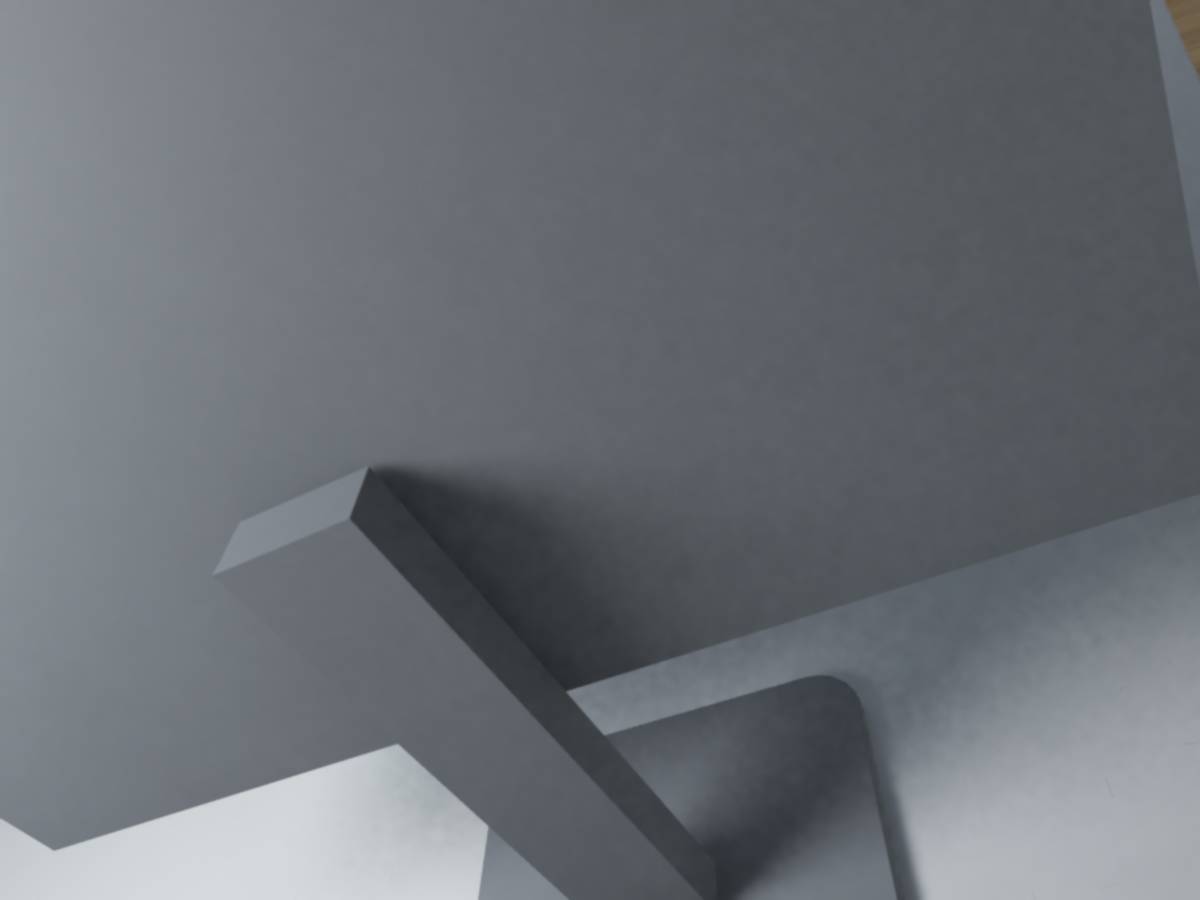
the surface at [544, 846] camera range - 15 inches
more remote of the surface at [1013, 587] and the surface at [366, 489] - The surface at [1013, 587]
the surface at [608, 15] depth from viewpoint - 8 inches
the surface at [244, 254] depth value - 10 inches
